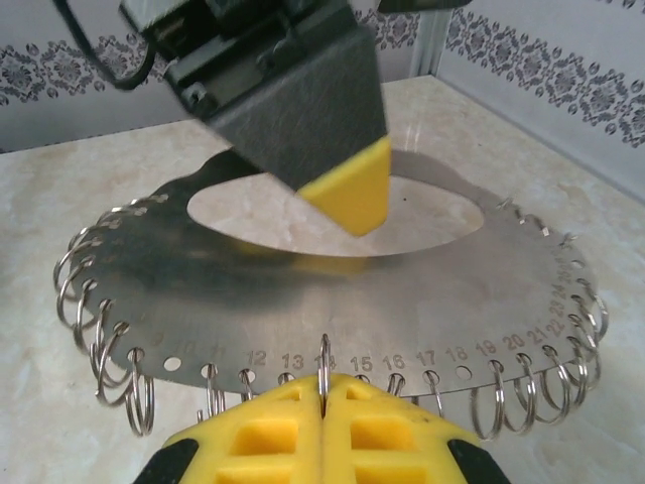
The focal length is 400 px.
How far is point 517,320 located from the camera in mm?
126

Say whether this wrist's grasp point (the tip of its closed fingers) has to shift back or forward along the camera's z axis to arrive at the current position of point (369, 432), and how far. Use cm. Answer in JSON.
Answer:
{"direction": "back", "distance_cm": 2.1}

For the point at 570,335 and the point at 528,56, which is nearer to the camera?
the point at 570,335

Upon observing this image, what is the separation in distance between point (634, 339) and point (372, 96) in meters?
0.35

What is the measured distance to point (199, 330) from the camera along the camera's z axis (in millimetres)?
112

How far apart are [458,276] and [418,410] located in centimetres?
7.4

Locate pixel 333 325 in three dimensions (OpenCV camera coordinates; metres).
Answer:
(0.003, 0.023, 0.118)

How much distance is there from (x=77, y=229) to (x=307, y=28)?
0.39 metres

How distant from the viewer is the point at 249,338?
112 millimetres

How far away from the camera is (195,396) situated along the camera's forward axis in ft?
0.95

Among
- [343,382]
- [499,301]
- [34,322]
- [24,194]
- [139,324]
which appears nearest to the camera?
[343,382]

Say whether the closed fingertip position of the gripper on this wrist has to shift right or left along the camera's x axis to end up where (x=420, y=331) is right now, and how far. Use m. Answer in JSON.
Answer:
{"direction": "right", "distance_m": 0.029}

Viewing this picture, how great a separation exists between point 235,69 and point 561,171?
520mm

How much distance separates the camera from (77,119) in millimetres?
571

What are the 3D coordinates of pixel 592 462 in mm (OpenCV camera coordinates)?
(183, 146, 266)

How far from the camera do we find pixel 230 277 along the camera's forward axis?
0.13m

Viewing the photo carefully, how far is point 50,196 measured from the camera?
44.7 cm

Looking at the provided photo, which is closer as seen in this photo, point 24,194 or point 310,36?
point 310,36

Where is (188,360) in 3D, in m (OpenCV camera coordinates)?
(-0.036, 0.030, 0.105)

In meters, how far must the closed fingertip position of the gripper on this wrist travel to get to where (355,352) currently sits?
0.02

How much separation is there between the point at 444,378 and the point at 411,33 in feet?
2.51

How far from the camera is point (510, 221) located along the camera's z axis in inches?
6.37

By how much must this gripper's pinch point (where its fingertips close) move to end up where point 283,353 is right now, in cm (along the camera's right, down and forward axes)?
(-1.1, -0.6, 1.7)

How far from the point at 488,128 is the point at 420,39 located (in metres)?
0.26

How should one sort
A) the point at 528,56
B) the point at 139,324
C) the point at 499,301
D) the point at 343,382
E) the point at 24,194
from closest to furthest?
1. the point at 343,382
2. the point at 139,324
3. the point at 499,301
4. the point at 24,194
5. the point at 528,56

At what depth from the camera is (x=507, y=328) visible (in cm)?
12.3
